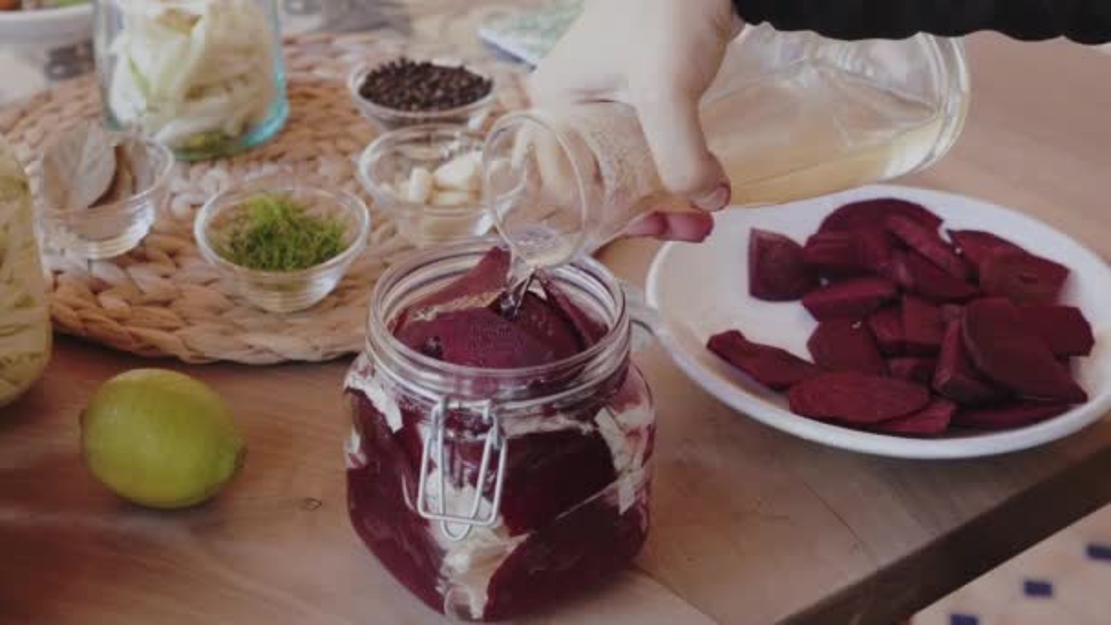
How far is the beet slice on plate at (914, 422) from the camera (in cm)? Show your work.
Endpoints: (885, 433), (952, 402)
Real size ≈ 4.1 cm
Apparent size = √((952 - 885)² + (433 - 402)²) = 74 px
Focal length ≈ 1230 px
Distance from the camera = focal length × real size / apparent size = 1230 × 4.1 / 74 = 68.1 cm
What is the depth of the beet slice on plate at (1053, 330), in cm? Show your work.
Endpoints: (1034, 305), (1088, 354)
Real size ≈ 4.5 cm
Apparent size = √((1088 - 1034)² + (354 - 305)²) = 73 px
Distance from the camera = focal length × real size / apparent size = 1230 × 4.5 / 73 = 75.8 cm
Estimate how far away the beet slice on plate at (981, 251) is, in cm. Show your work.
Endpoints: (954, 248), (1022, 249)
Real size ≈ 4.7 cm
Apparent size = √((1022 - 954)² + (249 - 248)²) = 68 px
Distance from the camera = focal length × real size / apparent size = 1230 × 4.7 / 68 = 85.0 cm
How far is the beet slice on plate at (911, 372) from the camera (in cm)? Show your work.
Endpoints: (887, 362), (934, 372)
Real size ≈ 2.9 cm
Apparent size = √((934 - 887)² + (372 - 362)²) = 48 px
Distance from the camera = focal length × real size / apparent size = 1230 × 2.9 / 48 = 74.3 cm
